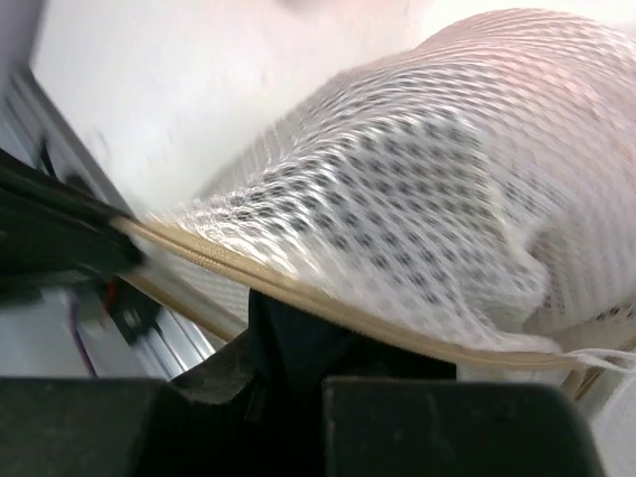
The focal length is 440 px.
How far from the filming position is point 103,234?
12.1 cm

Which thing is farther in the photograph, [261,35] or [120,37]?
[120,37]

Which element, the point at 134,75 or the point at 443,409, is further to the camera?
the point at 134,75

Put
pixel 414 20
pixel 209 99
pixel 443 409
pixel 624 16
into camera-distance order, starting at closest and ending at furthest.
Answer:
pixel 443 409
pixel 624 16
pixel 414 20
pixel 209 99

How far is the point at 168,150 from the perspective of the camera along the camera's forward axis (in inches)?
14.58

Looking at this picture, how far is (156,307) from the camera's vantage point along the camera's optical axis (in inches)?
15.42

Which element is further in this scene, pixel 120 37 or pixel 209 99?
pixel 120 37

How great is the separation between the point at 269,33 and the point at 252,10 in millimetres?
23

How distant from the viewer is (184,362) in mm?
377

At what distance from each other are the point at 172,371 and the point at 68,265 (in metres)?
0.288

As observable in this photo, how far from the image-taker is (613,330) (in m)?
0.185

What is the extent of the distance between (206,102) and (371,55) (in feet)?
0.470

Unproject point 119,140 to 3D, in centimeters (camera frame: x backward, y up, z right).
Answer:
(-41.2, 9.2, -18.6)

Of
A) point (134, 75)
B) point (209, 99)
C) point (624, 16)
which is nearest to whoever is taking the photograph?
point (624, 16)

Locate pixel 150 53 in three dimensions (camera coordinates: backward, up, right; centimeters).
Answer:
(-37.6, 15.8, -14.3)

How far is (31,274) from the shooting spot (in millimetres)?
130

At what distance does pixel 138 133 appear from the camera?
0.394 m

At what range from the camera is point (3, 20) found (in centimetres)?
50.8

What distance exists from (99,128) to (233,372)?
42.7 centimetres

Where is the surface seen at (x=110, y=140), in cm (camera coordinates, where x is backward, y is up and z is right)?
(-42.2, 9.4, -19.9)

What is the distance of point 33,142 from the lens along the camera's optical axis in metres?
0.516
